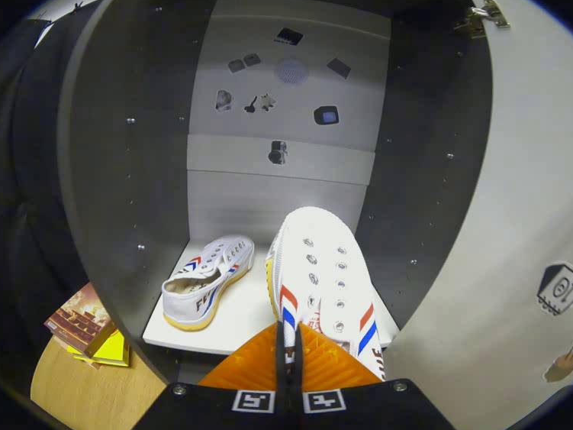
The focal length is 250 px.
What is the Euclidean distance between the shoe cabinet located at (130, 188) and the white bottom shelf located at (246, 314)?
Around 24 cm
What is the Euclidean distance between pixel (457, 190) and pixel (210, 331)?
Around 36 cm
What is the Euclidean distance between pixel (268, 218) and pixel (477, 325)?
Around 42 cm
What is the Euclidean distance between pixel (228, 109) and pixel (416, 172)?
Around 34 cm
Which one is less deep in the scene, the shoe cabinet located at (130, 188) or pixel (268, 218)?
The shoe cabinet located at (130, 188)
Could you check which is nearer to the camera, the white bottom shelf located at (246, 314) or pixel (477, 325)?
Pixel (477, 325)
Let me know the depth of pixel (416, 172).
Around 33 cm
